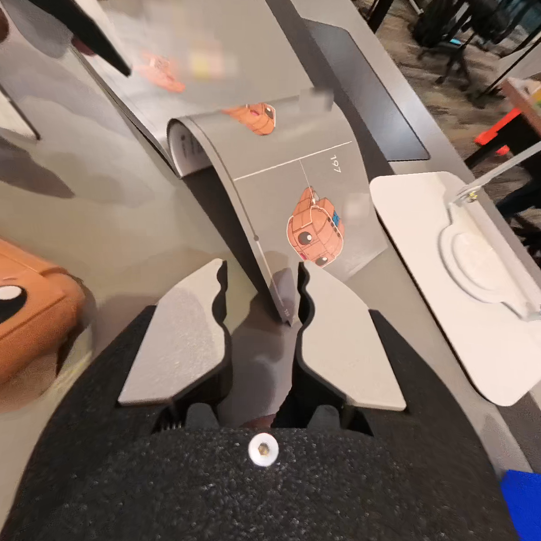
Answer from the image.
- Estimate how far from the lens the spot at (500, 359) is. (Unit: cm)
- 21.2 cm.
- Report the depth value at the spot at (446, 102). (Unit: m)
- 2.624 m.
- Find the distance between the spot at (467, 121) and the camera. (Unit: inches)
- 102.8 in.
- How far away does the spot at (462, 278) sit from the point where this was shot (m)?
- 0.231 m.
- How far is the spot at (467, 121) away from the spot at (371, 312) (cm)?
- 354.1 cm.
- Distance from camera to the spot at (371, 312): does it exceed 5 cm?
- Yes.
